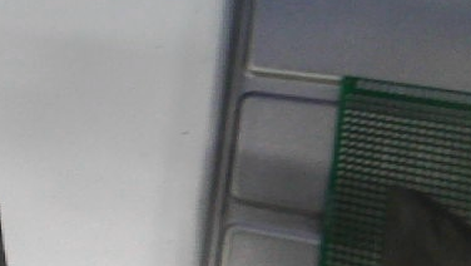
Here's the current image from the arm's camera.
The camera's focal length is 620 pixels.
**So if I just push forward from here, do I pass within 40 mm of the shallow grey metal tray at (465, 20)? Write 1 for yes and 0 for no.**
0

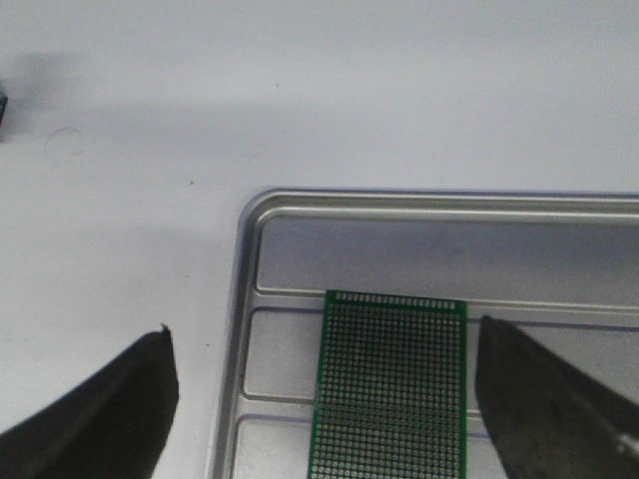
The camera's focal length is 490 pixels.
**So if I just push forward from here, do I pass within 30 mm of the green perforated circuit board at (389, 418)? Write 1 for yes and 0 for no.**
0

